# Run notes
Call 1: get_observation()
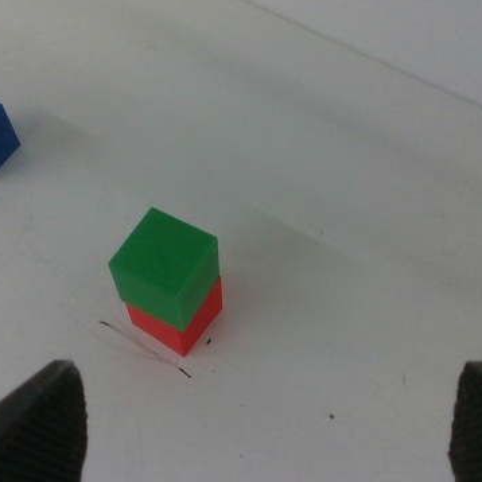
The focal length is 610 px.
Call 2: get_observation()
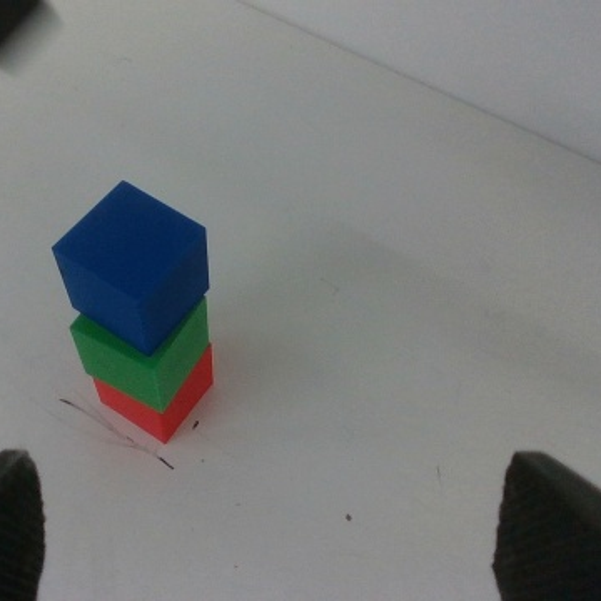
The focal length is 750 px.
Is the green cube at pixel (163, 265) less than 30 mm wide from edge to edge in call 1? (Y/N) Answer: N.
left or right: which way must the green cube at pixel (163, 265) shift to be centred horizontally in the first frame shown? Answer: Right.
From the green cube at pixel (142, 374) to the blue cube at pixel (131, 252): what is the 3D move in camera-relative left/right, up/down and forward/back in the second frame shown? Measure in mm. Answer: Left: 1 mm; up: 59 mm; back: 41 mm.
